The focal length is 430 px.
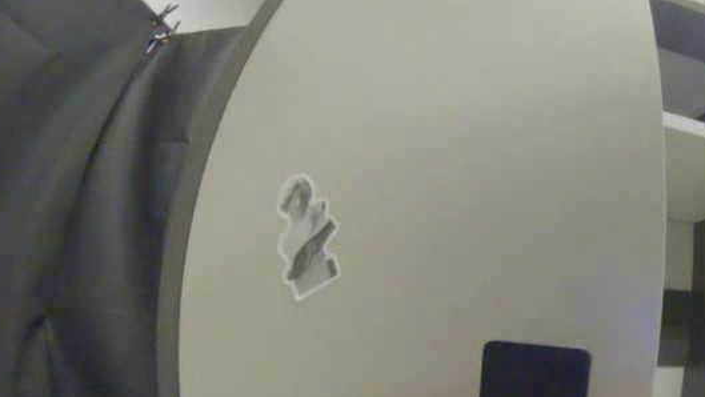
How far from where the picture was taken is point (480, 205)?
195 millimetres

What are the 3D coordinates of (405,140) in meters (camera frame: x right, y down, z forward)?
(0.025, -0.033, 0.213)

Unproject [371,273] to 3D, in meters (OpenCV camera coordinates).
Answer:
(0.008, 0.039, 0.192)

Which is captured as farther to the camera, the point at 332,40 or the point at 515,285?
the point at 332,40

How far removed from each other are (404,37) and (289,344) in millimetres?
196

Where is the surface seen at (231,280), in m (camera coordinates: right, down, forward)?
(-0.061, 0.041, 0.201)

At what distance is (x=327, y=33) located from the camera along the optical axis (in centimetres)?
24.5

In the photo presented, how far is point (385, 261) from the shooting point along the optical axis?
193 millimetres

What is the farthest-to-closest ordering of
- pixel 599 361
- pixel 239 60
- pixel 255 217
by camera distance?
pixel 239 60
pixel 255 217
pixel 599 361

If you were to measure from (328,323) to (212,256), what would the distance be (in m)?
0.071

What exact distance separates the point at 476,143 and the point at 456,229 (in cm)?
5.3

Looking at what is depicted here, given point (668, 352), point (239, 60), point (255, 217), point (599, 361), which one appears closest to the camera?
point (599, 361)

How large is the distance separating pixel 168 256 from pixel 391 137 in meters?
0.133

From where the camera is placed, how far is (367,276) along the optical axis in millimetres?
192

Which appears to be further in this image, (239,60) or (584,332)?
(239,60)

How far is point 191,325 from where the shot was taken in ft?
0.646

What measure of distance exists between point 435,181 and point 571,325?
102 mm

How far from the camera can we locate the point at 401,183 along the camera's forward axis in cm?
20.5

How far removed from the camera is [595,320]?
0.166 metres

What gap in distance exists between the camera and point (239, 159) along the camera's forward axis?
0.222 m

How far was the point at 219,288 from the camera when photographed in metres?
0.201

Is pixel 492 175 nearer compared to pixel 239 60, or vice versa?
pixel 492 175

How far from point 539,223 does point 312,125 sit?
12.8cm
